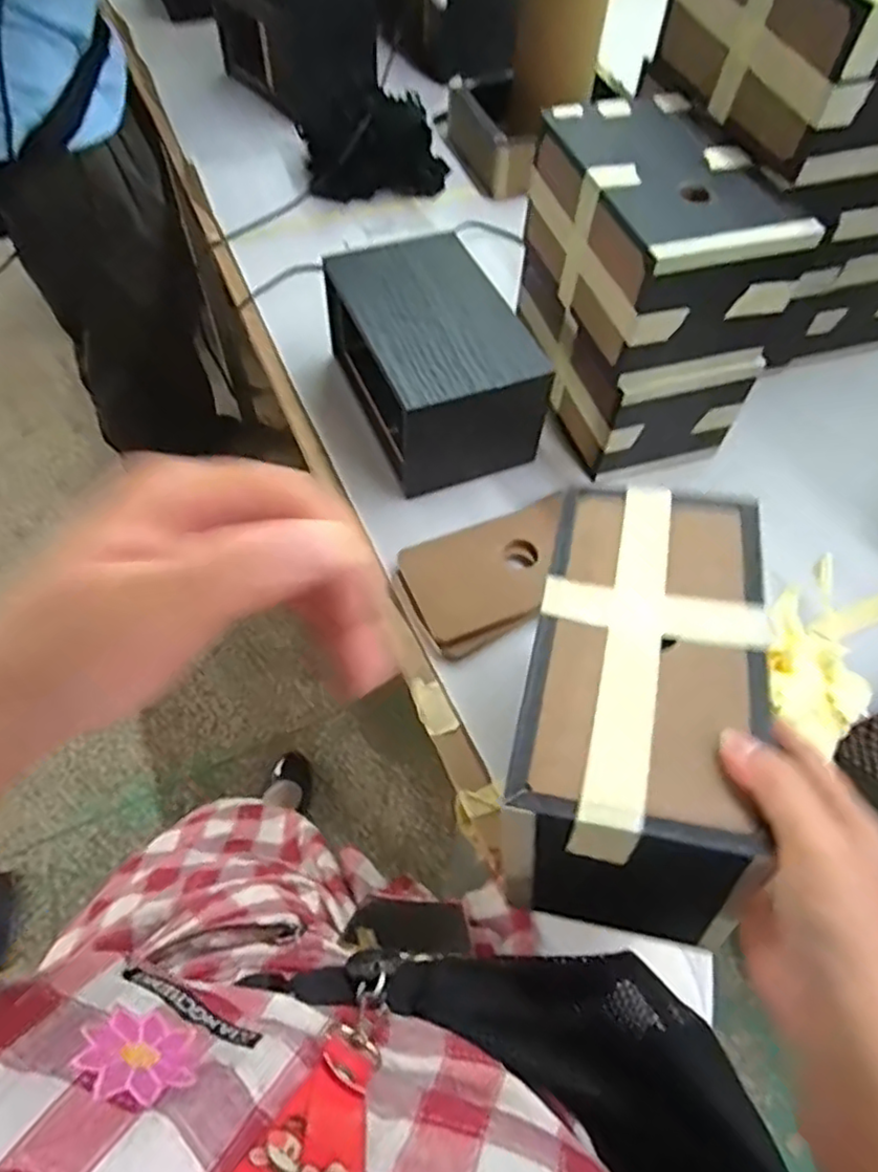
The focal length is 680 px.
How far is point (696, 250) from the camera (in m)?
0.515
